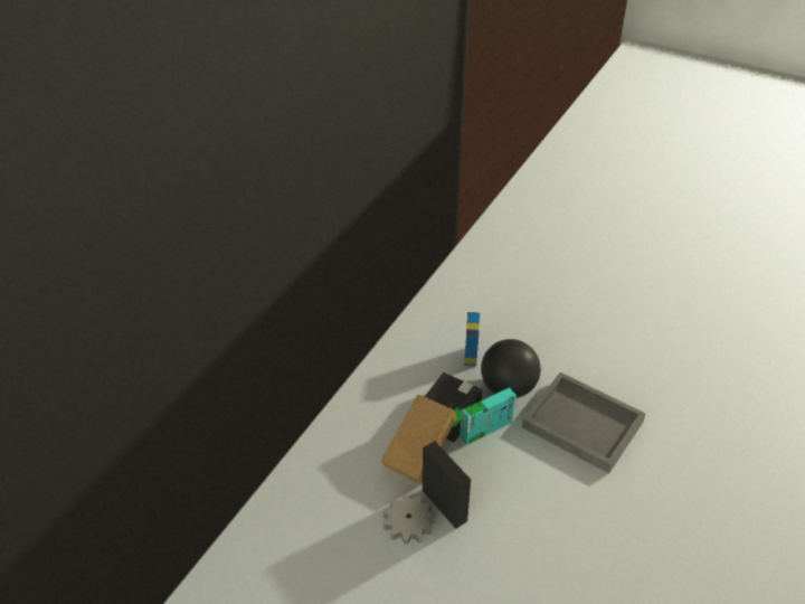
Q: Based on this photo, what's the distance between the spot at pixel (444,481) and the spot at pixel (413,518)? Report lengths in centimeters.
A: 6
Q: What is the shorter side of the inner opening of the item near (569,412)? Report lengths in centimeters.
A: 7
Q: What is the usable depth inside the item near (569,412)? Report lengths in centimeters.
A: 1
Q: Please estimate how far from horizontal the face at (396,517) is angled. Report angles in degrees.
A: 0
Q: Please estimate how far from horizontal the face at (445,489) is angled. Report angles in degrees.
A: 90
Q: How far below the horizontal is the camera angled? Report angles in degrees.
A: 43
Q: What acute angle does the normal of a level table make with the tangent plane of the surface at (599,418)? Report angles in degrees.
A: 90
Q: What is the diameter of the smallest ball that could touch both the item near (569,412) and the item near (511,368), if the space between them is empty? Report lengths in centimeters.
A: 1
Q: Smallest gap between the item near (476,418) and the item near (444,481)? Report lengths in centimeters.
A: 6
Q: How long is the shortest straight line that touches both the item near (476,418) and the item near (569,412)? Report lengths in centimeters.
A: 1
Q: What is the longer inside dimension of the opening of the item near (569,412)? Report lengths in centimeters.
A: 9
